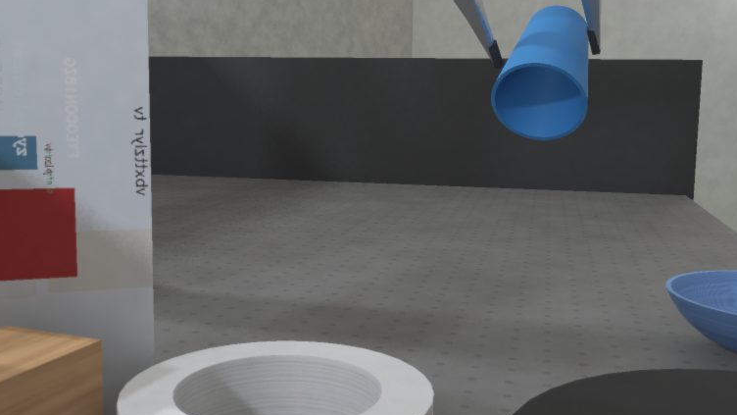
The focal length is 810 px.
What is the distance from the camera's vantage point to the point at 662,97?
1280 mm

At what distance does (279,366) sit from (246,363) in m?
0.014

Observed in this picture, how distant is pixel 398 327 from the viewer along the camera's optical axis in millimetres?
543

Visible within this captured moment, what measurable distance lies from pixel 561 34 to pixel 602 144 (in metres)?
0.728

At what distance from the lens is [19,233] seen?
305 mm

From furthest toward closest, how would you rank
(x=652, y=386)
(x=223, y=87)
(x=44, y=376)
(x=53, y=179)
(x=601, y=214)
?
(x=223, y=87), (x=601, y=214), (x=652, y=386), (x=53, y=179), (x=44, y=376)

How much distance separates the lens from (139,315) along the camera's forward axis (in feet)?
1.063

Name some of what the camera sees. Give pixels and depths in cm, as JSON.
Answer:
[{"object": "cup", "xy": [543, 89], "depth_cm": 66.6}, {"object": "box", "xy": [50, 159], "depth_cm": 30.5}]

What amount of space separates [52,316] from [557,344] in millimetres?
315

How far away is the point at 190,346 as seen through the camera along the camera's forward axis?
1.627ft

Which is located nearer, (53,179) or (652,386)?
(53,179)

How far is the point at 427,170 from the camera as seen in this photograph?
137.8 cm

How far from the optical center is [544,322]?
0.560 metres

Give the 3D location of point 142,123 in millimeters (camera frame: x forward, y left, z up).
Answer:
(314, 88, 33)

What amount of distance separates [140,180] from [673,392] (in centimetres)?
26.7

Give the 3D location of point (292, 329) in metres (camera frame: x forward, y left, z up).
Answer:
(0.535, 0.050, -0.081)

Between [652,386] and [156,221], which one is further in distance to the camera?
[156,221]

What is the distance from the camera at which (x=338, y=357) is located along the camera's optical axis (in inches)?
13.07
